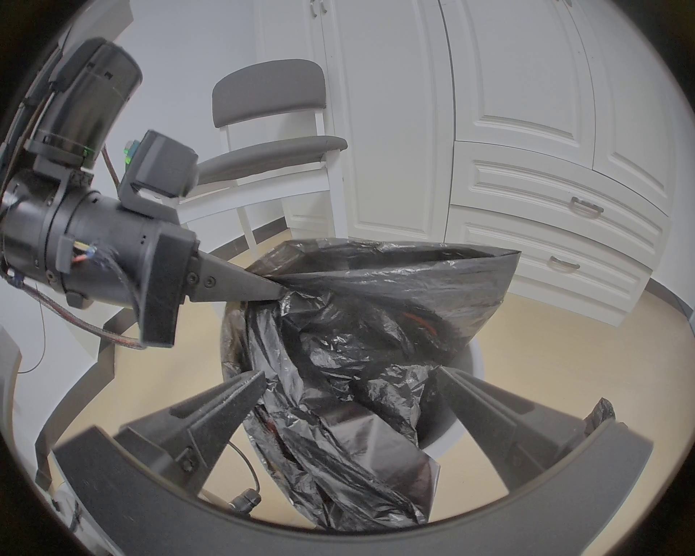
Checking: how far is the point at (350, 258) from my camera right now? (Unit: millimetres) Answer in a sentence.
The image puts the point at (350, 258) at a depth of 123 millimeters.

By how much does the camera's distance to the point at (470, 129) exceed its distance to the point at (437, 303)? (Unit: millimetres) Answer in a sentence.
From the camera, the point at (470, 129) is more distant than the point at (437, 303) by 247 millimeters.

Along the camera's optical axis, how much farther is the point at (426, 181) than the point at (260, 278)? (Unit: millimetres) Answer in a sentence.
The depth offset of the point at (426, 181) relative to the point at (260, 278) is 387 millimeters.

